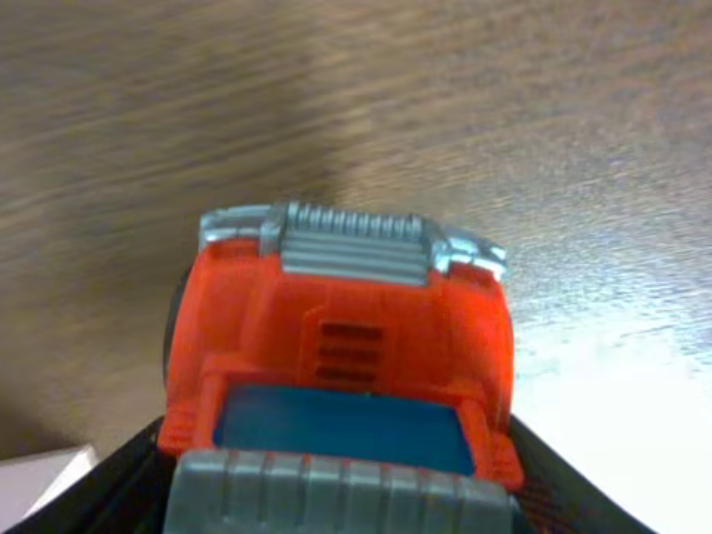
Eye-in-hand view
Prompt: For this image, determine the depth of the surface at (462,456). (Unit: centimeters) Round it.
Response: 7 centimeters.

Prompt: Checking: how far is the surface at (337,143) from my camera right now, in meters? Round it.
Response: 0.15 meters.

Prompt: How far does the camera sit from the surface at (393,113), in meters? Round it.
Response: 0.14 meters.

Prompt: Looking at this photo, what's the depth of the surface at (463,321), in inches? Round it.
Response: 3 inches.

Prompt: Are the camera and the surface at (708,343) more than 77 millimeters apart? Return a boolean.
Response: True

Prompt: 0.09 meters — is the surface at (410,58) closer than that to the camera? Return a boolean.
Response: False

